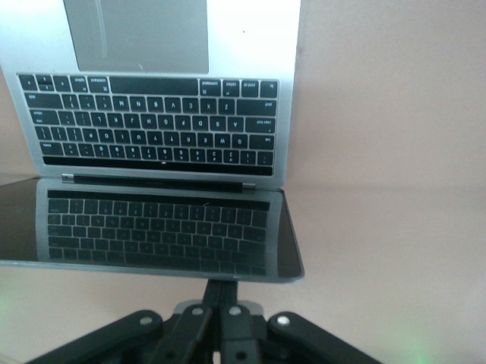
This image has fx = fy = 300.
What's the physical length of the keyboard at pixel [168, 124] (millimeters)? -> About 274 millimetres, I think.
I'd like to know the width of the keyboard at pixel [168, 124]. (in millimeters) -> Maybe 101 millimetres.
